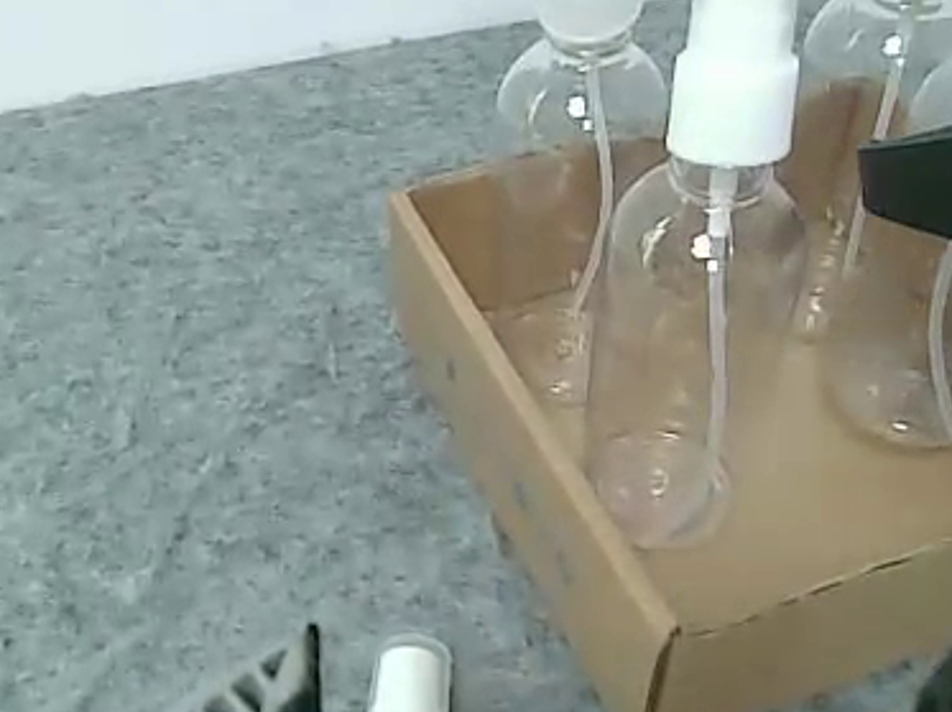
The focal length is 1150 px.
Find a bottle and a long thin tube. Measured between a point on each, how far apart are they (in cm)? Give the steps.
Bottle: pixel (703, 230), depth ≈ 20.8 cm
Long thin tube: pixel (595, 98), depth ≈ 24.1 cm
Difference across the image ≈ 3.8 cm
Depth difference = 24.1 − 20.8 = 3.3 cm
Distance = √(difference across the image² + depth difference²) = √(3.8² + 3.3²) = 5.0 cm
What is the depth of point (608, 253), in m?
0.23
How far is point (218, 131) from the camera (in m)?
0.37
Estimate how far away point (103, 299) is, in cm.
31.8
